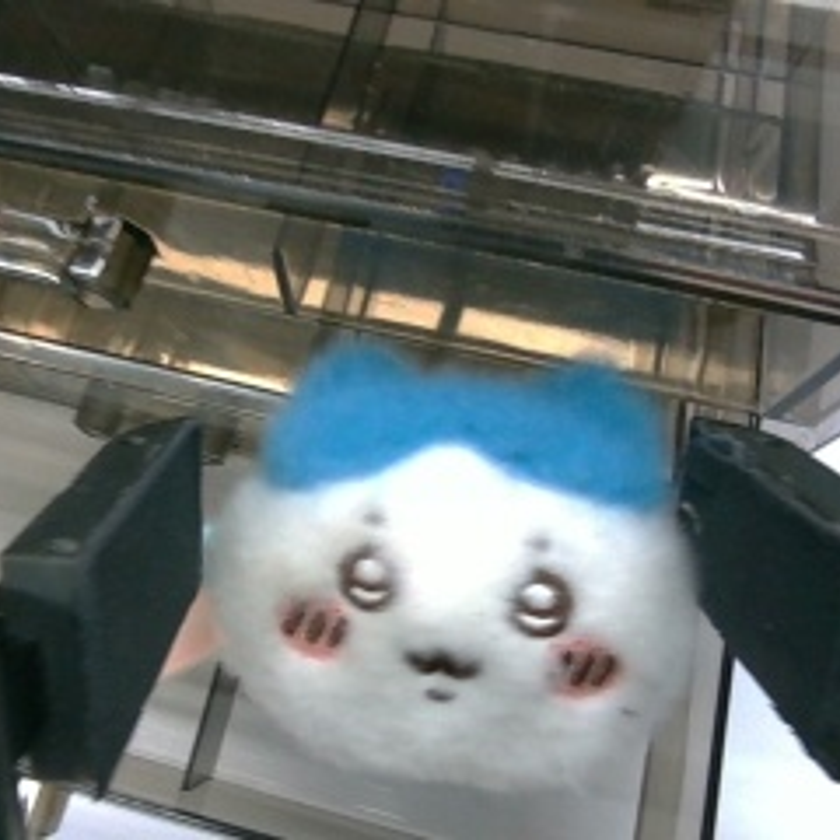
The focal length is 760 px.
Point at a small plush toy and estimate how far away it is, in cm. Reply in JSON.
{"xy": [453, 568], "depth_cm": 7.6}
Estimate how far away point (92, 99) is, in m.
0.09
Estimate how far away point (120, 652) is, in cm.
6.9
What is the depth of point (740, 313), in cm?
8.5
